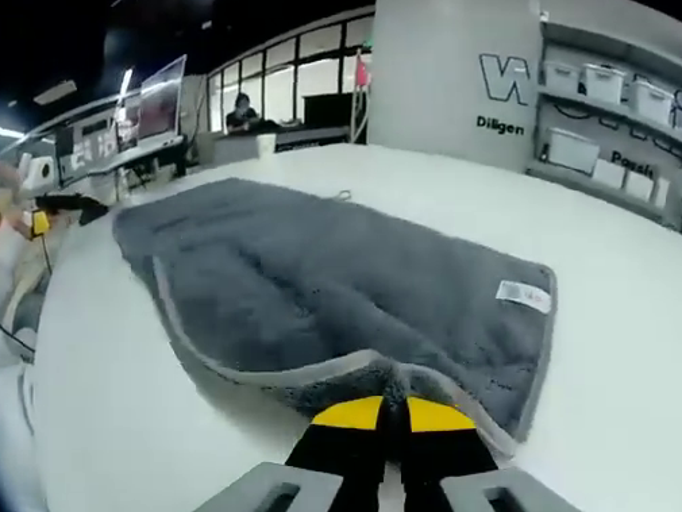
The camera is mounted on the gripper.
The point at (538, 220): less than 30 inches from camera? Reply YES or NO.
YES
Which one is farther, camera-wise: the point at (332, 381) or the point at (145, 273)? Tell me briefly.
That's the point at (145, 273).
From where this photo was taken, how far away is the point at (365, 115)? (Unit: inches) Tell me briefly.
I'd estimate 104.9 inches.
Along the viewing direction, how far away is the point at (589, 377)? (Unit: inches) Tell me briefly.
It's roughly 5.1 inches from the lens.
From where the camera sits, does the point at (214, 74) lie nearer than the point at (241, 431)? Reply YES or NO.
NO
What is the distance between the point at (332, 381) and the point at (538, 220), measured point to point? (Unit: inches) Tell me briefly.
About 17.8 inches.
